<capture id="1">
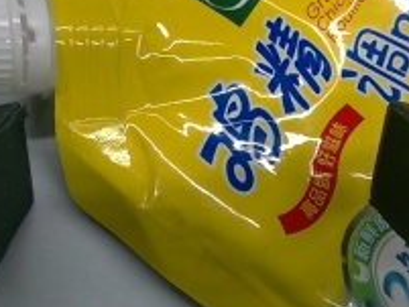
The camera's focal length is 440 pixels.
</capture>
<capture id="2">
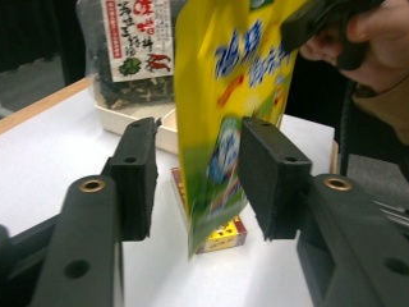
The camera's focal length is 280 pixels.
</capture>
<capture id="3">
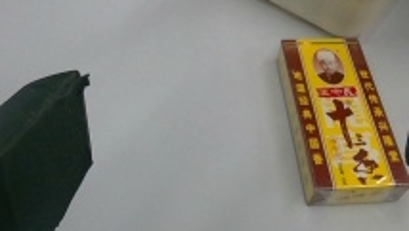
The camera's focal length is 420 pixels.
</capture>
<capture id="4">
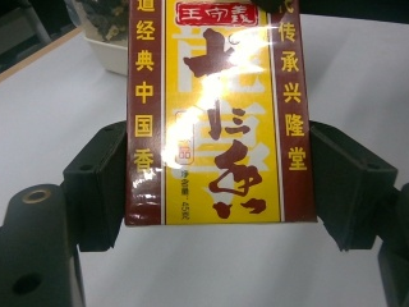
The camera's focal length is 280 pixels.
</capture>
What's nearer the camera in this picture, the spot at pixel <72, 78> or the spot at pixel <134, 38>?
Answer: spot at pixel <134, 38>
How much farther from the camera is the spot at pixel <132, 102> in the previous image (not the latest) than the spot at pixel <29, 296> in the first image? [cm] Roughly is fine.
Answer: 20
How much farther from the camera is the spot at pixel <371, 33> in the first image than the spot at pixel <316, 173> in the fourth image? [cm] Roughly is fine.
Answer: 4
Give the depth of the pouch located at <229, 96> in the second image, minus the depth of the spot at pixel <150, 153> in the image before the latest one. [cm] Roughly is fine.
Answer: -12
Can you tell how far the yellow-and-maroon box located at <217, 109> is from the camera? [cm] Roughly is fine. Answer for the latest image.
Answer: 8
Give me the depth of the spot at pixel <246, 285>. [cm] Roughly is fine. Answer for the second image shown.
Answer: 28
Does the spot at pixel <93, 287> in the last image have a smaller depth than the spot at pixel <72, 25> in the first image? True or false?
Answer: False.
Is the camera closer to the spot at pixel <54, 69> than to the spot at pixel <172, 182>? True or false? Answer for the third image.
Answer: False.
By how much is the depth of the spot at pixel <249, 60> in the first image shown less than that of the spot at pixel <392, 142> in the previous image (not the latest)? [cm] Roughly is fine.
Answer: 15
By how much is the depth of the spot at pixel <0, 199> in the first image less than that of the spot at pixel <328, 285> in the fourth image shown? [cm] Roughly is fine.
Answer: 9
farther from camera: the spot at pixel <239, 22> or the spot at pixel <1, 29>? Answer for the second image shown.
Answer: spot at pixel <1, 29>
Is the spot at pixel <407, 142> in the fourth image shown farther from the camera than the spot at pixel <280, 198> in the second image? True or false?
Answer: True.
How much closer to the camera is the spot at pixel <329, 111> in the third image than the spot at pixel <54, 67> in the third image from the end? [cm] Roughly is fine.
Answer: 207
